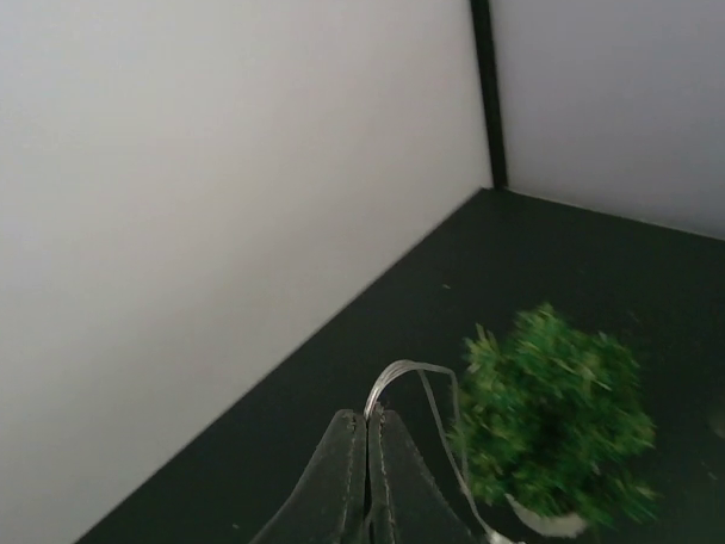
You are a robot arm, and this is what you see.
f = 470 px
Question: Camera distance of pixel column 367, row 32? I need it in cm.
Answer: Its depth is about 75.6 cm.

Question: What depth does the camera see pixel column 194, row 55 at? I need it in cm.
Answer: Roughly 59.2 cm.

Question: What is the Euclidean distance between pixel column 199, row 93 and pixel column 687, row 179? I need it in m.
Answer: It comes to 0.824 m.

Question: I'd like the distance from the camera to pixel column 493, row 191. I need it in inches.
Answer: It's about 42.5 in away.

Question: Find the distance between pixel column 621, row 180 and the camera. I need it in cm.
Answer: Around 91.3 cm.

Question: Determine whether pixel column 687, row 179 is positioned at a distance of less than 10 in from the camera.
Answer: no

